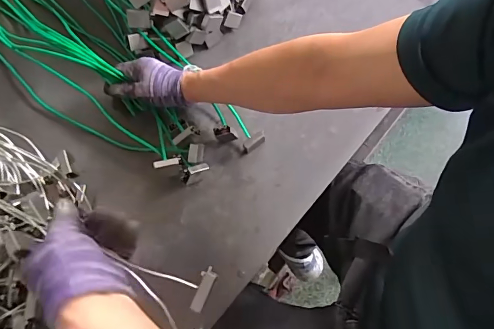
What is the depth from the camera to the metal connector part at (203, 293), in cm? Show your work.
Edge pixels: (212, 268), (192, 312)
Real size across the line of sight ~ 4.2 cm
Size in the image = sqrt((212 - 192)**2 + (312 - 268)**2) = 48 px
Focal length ~ 390 px
Distance = focal length * real size / size in the image = 390 * 4.2 / 48 = 34.1 cm
